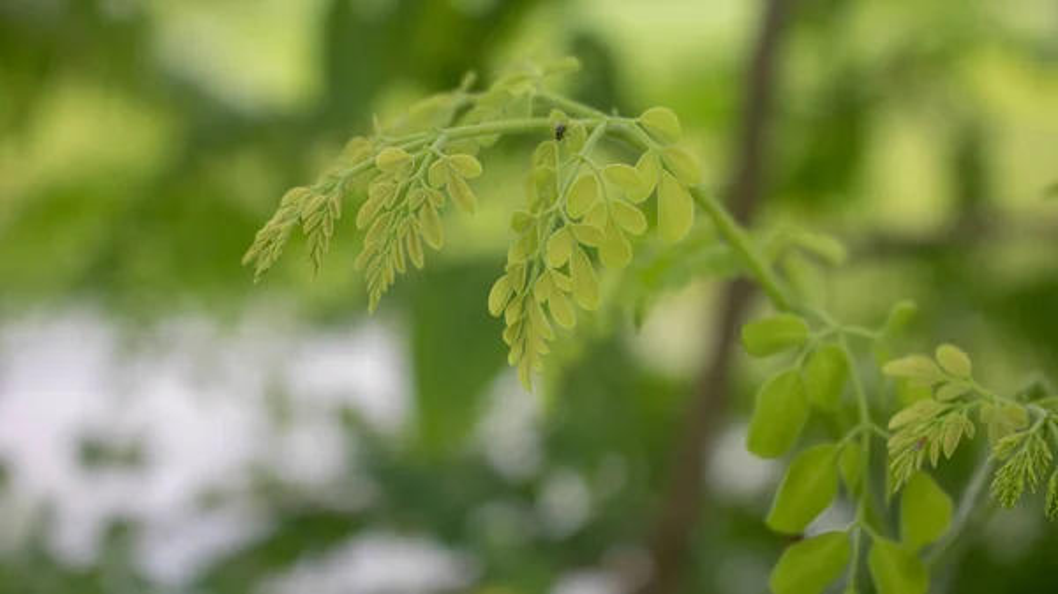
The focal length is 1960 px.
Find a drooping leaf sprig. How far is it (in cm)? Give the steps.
Location: (551, 212)
Edge pixels: (258, 233), (699, 180)
Size in pixels = √((699 - 258)² + (233 - 180)²) = 444 px
True size ≈ 7.7 cm
Distance from the camera = focal length × true size / size in pixels = 1960 × 7.7 / 444 = 34.0 cm
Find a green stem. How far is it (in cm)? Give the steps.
Location: (709, 210)
Edge pixels: (542, 92), (792, 304)
Size in pixels = √((792 - 542)² + (304 - 92)²) = 328 px
True size ≈ 6.1 cm
Distance from the camera = focal length × true size / size in pixels = 1960 × 6.1 / 328 = 36.5 cm
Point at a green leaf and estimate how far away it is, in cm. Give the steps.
Location: (804, 490)
Edge pixels: (780, 531), (833, 445)
Size in pixels = √((833 - 780)² + (531 - 445)²) = 101 px
True size ≈ 1.9 cm
Distance from the camera = focal length × true size / size in pixels = 1960 × 1.9 / 101 = 36.9 cm
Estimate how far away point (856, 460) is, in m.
0.373
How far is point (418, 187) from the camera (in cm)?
33.5
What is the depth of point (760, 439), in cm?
37.1
